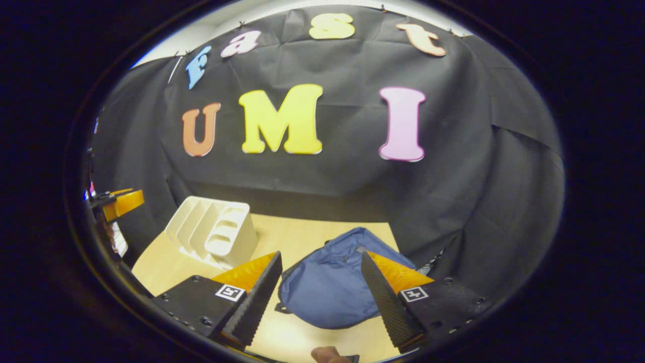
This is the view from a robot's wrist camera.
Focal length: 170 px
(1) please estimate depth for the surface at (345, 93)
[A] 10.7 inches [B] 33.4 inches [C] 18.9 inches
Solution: C
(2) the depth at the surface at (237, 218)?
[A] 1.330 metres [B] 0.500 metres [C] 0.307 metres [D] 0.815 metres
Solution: B
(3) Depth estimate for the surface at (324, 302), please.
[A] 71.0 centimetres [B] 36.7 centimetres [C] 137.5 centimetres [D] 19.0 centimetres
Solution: B
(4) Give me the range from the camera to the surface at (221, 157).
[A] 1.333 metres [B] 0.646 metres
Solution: B
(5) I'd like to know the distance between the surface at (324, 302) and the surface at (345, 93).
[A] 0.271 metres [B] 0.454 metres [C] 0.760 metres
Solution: C
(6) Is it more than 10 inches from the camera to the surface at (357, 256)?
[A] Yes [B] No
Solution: A
